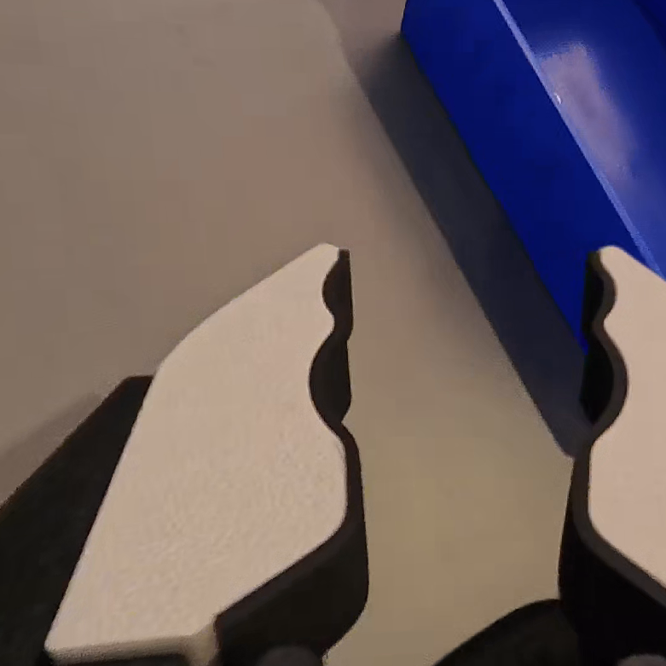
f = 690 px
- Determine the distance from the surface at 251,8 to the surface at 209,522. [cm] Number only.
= 36.4
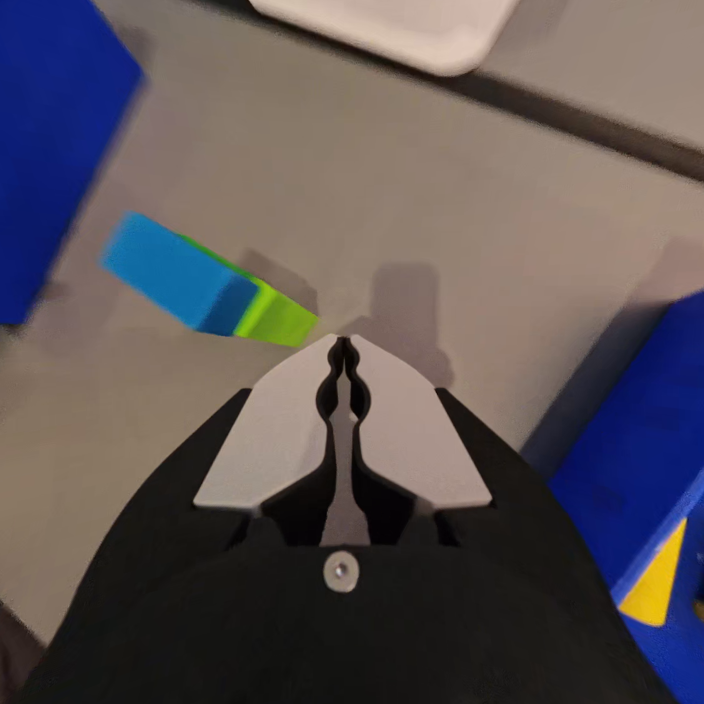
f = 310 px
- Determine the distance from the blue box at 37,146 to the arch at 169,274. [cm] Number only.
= 23.5
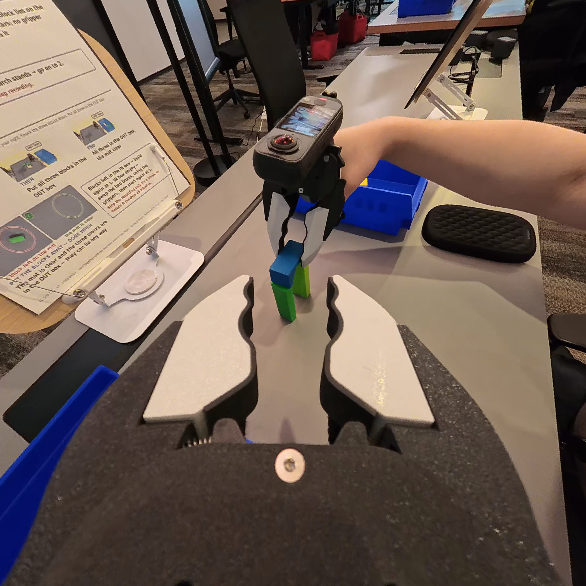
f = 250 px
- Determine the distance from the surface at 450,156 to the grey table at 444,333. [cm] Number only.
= 24.3
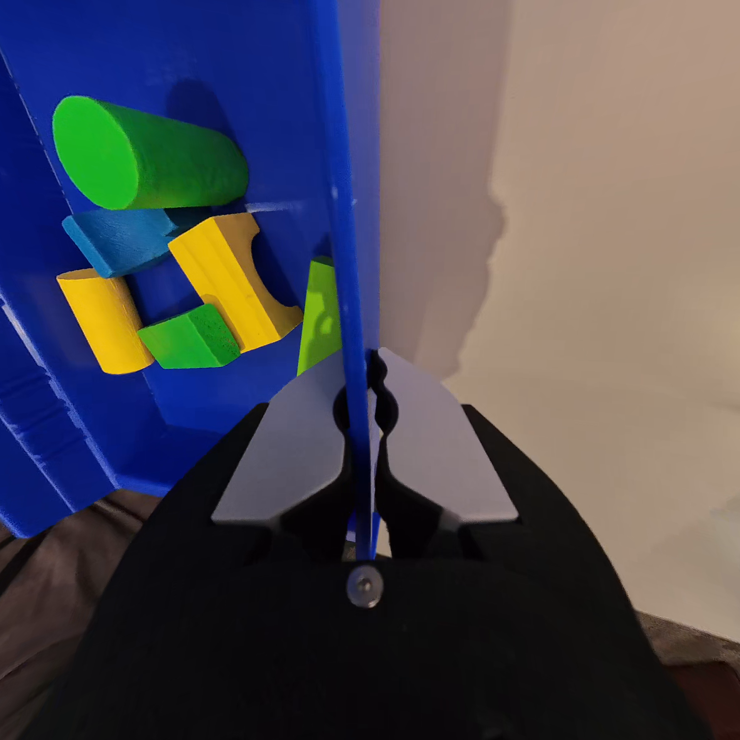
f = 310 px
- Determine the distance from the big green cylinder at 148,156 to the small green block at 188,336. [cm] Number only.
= 7.8
